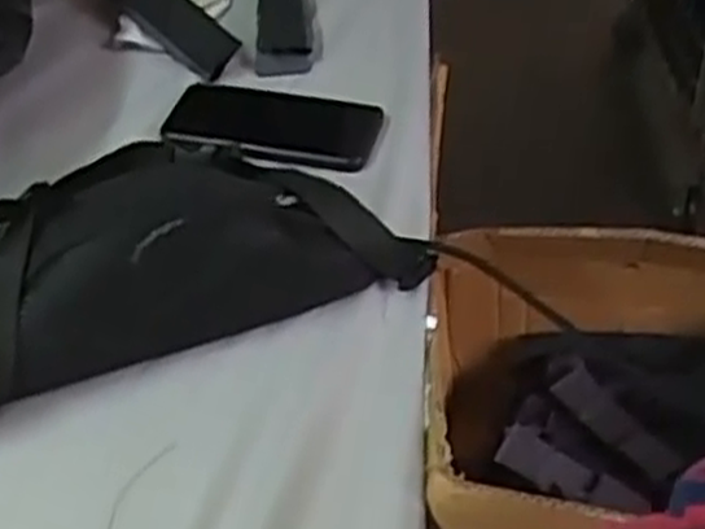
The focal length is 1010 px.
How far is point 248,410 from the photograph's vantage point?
0.578 meters

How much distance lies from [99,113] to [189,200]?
0.207 m

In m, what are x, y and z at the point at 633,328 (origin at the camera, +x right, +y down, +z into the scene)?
(0.302, 0.069, 1.091)

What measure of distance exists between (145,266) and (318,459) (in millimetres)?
163

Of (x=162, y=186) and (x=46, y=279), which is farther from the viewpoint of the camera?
(x=162, y=186)

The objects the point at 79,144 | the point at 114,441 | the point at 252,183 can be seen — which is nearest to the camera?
the point at 114,441

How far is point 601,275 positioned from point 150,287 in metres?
0.536

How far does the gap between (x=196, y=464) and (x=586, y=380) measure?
0.616 metres

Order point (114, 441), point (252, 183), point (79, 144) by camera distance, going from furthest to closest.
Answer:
point (79, 144) → point (252, 183) → point (114, 441)

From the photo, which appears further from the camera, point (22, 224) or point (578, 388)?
point (578, 388)

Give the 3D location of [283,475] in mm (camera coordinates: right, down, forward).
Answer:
(-38, 114, 547)

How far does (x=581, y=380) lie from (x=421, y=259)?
487 millimetres

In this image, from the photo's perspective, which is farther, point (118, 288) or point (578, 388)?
point (578, 388)

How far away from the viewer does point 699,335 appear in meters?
1.093

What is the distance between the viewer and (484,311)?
1.070 meters

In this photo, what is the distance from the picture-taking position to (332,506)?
0.534m

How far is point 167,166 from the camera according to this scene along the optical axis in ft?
2.241

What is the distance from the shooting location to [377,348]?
630 millimetres

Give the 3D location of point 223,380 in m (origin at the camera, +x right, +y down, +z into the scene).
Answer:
(-0.075, 0.068, 0.590)

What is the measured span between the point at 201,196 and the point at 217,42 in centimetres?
22.2

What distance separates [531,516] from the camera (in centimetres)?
52.7

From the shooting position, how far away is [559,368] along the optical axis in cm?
108.1

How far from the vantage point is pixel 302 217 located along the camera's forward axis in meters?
0.629
